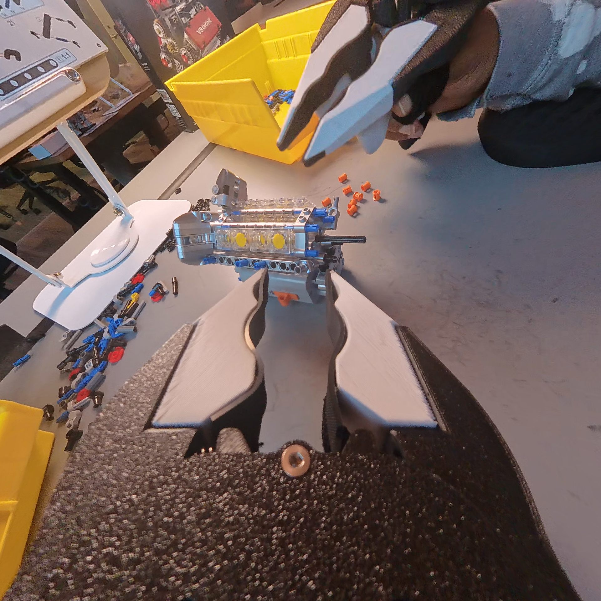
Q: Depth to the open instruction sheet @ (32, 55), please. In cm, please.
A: 24.4 cm
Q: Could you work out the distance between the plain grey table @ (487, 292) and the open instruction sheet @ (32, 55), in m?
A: 0.457 m
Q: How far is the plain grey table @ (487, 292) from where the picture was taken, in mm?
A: 172 mm
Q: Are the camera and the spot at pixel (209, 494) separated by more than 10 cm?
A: Nope
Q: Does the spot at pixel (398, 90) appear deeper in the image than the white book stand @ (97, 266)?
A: Nope
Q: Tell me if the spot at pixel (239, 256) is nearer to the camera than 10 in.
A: Yep
